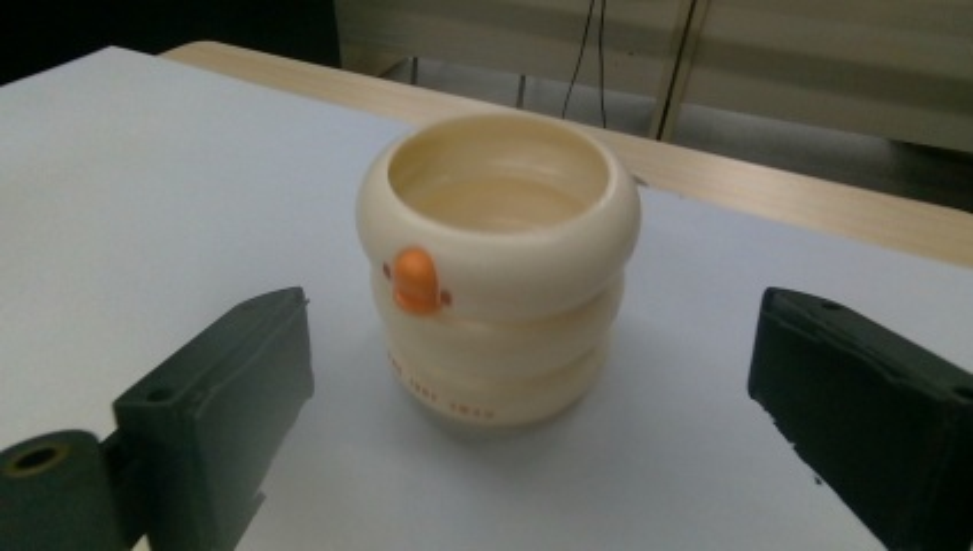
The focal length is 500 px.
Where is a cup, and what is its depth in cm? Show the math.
Position in the image: (501, 214)
Edge pixels: (497, 115), (497, 425)
Apparent size = 425 - 115 = 310 px
True size: about 12.7 cm
Depth = focal length * true size / apparent size = 500 * 12.7 / 310 = 20.5 cm
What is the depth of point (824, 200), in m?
0.362
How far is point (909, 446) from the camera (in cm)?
6.5
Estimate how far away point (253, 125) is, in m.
0.401
